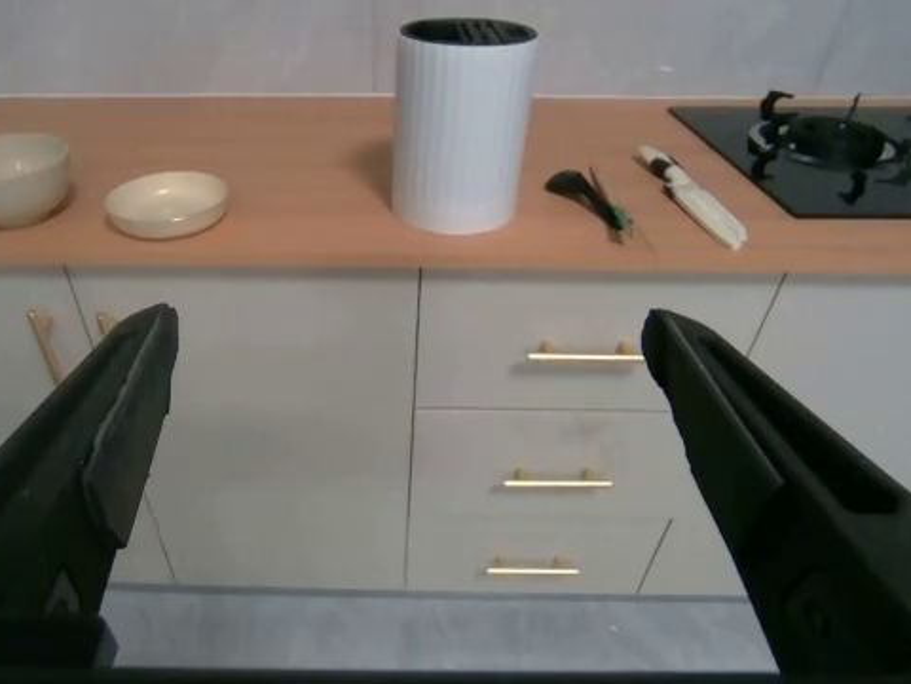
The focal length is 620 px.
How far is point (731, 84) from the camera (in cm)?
105.5
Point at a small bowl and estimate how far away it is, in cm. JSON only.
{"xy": [141, 202], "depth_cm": 70.5}
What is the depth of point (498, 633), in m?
1.053
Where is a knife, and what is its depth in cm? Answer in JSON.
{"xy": [699, 202], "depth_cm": 69.2}
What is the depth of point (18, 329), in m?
0.714
